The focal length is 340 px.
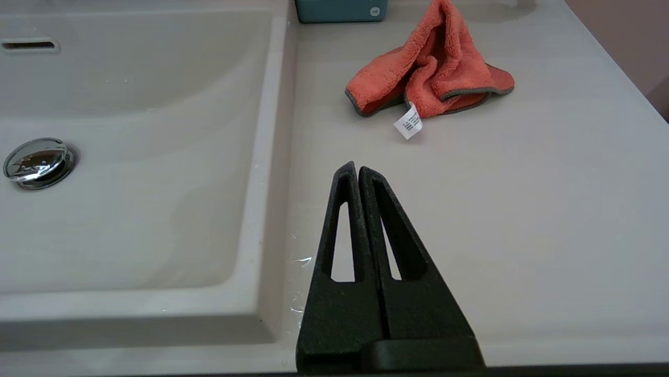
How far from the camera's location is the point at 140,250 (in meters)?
0.315

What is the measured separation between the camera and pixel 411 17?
402 mm

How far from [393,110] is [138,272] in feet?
0.920

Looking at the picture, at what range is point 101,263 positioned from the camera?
31.4 cm

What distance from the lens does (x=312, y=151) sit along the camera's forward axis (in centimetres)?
30.7

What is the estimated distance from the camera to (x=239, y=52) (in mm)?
364

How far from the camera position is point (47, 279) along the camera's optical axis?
312mm

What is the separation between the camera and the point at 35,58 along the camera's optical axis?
1.254 feet

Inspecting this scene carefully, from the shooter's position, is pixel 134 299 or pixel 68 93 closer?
pixel 134 299

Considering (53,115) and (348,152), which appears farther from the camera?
(53,115)

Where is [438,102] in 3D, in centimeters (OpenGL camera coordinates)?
(9.6, 8.2, -31.5)

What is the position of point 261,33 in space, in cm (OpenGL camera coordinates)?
(-7.8, 16.3, -34.9)

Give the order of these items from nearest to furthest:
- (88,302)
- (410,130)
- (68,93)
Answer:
(88,302)
(410,130)
(68,93)

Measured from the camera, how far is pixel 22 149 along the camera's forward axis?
1.263 ft

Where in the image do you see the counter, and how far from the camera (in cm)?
[522, 220], 26.0 cm

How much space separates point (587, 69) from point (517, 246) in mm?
233

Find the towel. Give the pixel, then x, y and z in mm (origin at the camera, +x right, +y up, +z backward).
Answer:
[429,73], at (85, 107, -306)

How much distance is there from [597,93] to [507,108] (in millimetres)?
94

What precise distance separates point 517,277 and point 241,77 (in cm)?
32.4
